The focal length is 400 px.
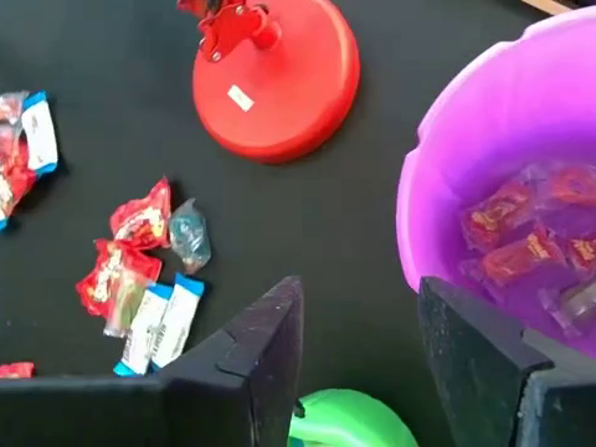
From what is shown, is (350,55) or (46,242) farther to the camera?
(46,242)

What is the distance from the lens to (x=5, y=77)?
49.6cm

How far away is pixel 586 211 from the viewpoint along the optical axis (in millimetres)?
249

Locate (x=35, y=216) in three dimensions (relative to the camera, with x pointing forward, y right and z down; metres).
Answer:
(0.466, -0.289, -0.008)

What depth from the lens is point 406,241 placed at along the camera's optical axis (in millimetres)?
176

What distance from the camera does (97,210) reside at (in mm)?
432

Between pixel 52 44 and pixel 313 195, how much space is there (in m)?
0.36

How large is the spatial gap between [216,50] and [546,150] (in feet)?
0.80

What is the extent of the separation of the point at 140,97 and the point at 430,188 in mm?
326

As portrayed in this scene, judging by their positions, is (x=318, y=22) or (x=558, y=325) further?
(x=318, y=22)

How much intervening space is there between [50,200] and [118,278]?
14.2 centimetres

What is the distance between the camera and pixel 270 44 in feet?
1.08

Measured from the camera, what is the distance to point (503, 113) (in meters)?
0.22

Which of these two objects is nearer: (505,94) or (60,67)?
(505,94)

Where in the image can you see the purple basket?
(446, 163)

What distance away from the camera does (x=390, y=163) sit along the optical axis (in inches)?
12.48

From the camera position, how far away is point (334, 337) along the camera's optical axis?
0.33 m

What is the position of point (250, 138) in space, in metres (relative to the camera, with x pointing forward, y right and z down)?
(0.336, -0.038, -0.070)
